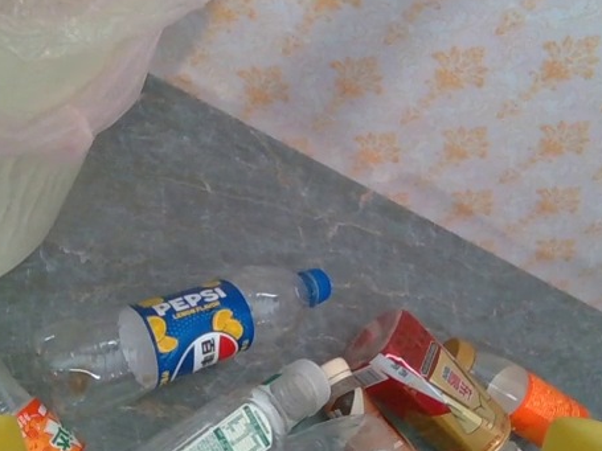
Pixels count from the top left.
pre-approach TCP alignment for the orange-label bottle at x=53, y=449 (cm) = left 12.3, down 14.6
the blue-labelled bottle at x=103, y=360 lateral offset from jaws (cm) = left 10.7
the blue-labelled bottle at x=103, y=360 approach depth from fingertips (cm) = 18.0
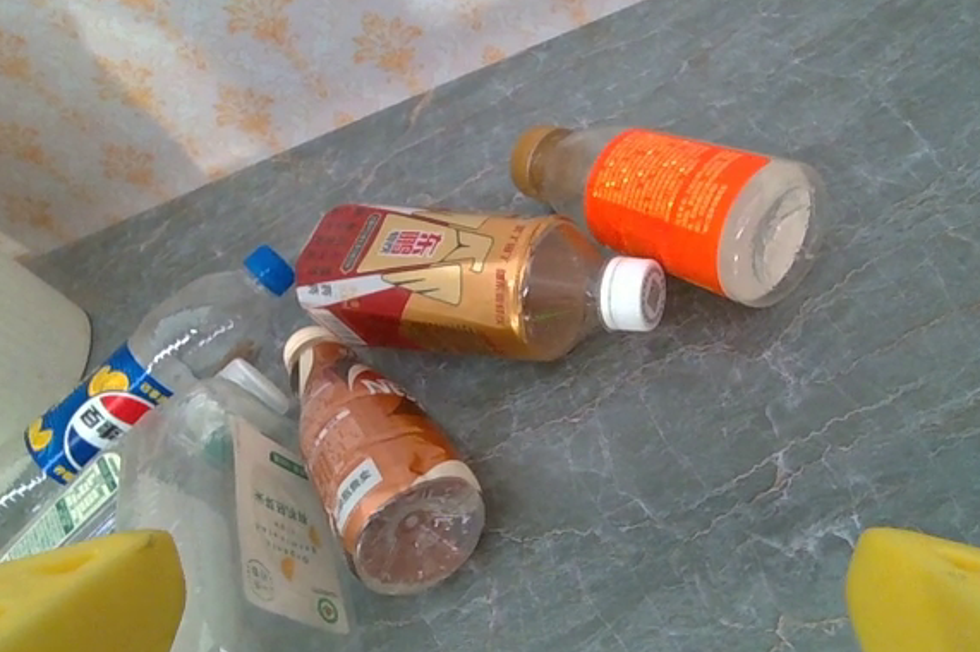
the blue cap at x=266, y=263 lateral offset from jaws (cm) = left 14.6
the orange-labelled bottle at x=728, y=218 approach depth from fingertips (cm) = 16.6
